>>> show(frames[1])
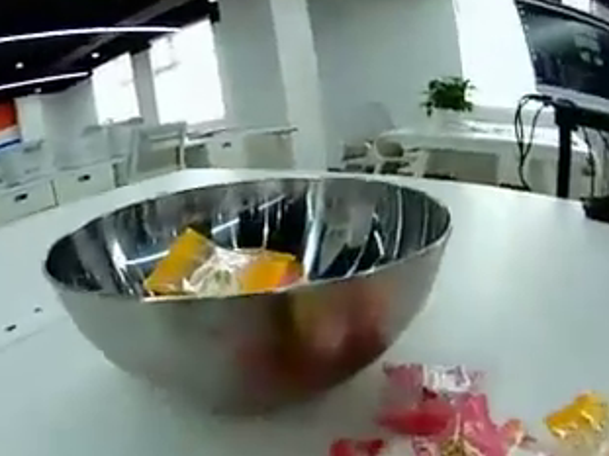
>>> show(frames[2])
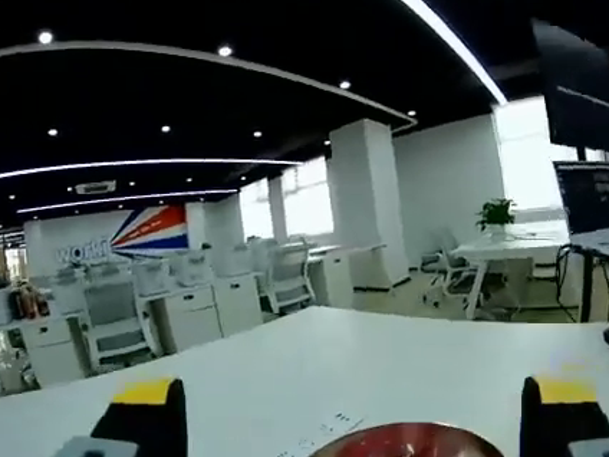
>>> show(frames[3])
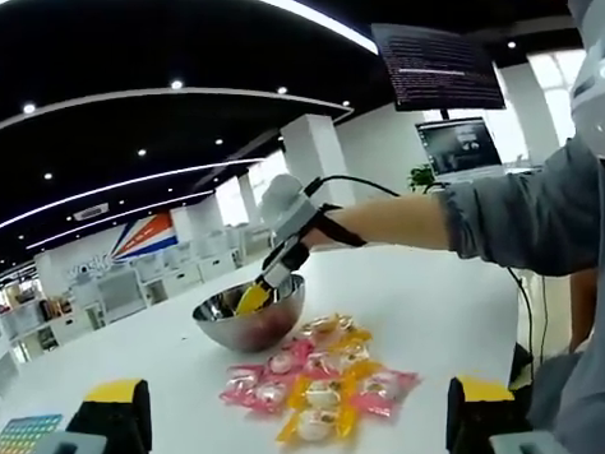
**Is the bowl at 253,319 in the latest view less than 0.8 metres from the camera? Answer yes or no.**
Yes

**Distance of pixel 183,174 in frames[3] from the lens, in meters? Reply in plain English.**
Seen from the camera, pixel 183,174 in frames[3] lies at a depth of 5.450 metres.

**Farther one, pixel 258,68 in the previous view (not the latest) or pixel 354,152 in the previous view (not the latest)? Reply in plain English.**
Of pixel 258,68 in the previous view (not the latest) and pixel 354,152 in the previous view (not the latest), the more remote from the camera is pixel 354,152 in the previous view (not the latest).

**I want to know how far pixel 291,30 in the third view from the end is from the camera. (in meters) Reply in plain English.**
Pixel 291,30 in the third view from the end lies at roughly 4.113 metres from the camera.

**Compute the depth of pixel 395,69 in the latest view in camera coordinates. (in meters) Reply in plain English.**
Pixel 395,69 in the latest view appears at a camera distance of 0.769 metres.

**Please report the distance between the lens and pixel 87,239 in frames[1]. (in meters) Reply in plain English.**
From where the picture was taken, pixel 87,239 in frames[1] is about 0.210 metres away.

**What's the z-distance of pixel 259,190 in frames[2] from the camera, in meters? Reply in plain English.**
Pixel 259,190 in frames[2] sits 6.192 metres from the camera.

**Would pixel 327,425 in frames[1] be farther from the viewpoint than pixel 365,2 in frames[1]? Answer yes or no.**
No

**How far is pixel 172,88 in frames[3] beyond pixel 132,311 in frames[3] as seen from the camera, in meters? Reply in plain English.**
The difference in camera distance, pixel 172,88 in frames[3] minus pixel 132,311 in frames[3], is 0.537 metres.

